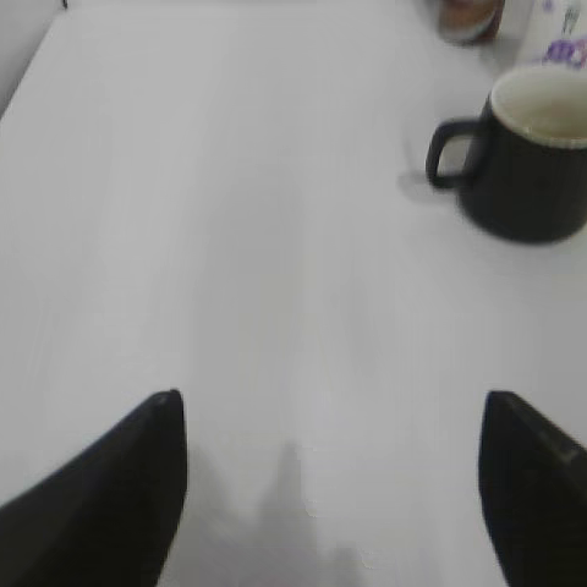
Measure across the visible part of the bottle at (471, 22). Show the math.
Real size ~ 5.3 cm
Edges: (439, 22), (499, 22)
Size in the image = 499 - 439 = 60 px
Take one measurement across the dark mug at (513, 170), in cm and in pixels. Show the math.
Real size ~ 11.0 cm
Edges: (491, 232), (552, 68)
Size in the image = sqrt((552 - 491)**2 + (232 - 68)**2) = 175 px
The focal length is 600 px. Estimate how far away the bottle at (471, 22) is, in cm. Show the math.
Distance = focal length * real size / size in the image = 600 * 5.3 / 60 = 53.0 cm
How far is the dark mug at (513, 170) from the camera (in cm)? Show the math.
Distance = focal length * real size / size in the image = 600 * 11.0 / 175 = 37.7 cm
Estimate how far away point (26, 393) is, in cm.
33.3
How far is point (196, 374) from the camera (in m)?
0.339
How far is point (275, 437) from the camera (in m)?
0.315
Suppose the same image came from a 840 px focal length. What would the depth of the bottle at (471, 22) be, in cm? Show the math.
Distance = focal length * real size / size in the image = 840 * 5.3 / 60 = 74.2 cm
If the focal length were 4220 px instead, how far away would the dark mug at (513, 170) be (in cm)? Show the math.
Distance = focal length * real size / size in the image = 4220 * 11.0 / 175 = 265.3 cm
